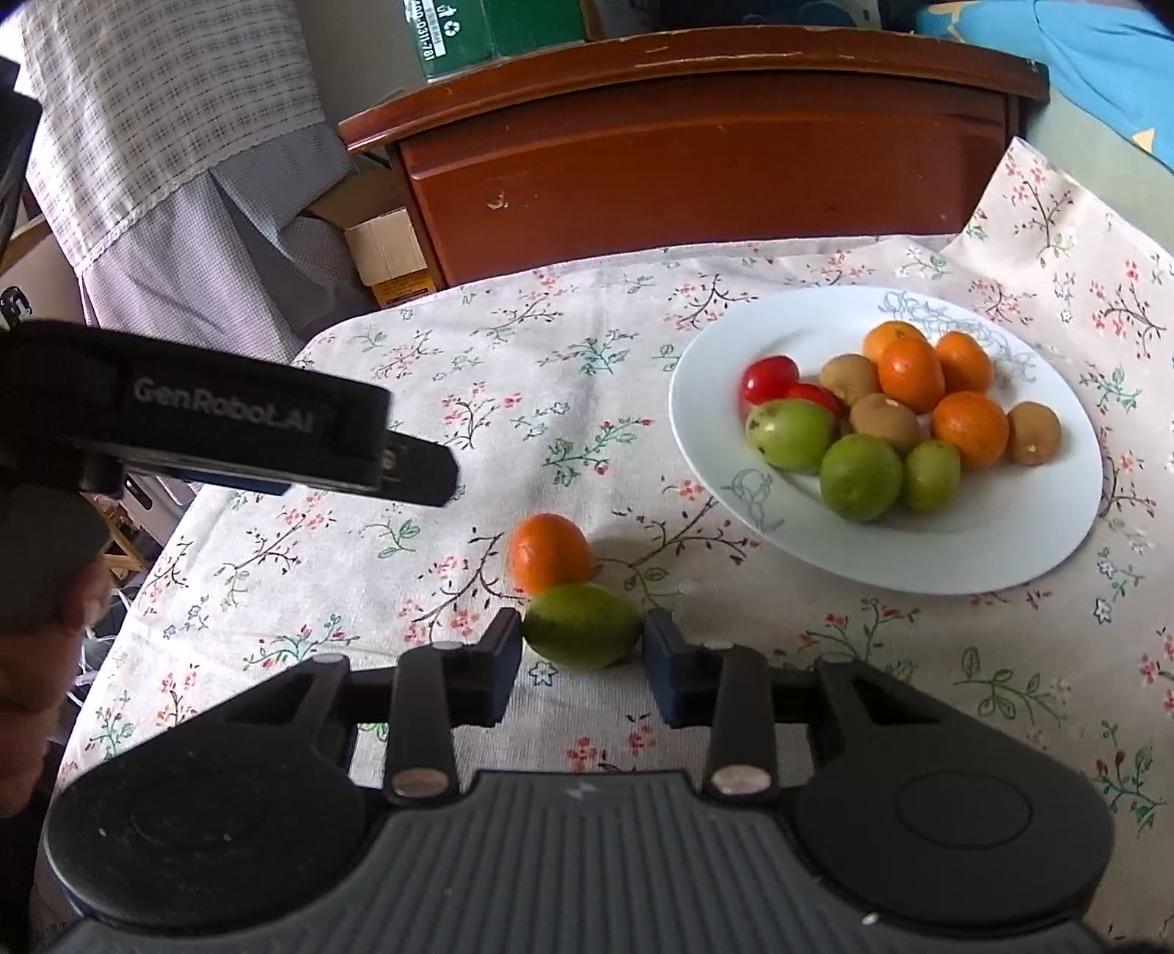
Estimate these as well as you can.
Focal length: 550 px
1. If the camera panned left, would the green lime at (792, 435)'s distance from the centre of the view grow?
Yes
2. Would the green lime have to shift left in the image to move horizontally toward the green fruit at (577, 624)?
Yes
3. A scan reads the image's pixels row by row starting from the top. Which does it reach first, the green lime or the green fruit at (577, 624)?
The green lime
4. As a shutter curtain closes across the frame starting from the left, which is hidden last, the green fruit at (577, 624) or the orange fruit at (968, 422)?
The orange fruit
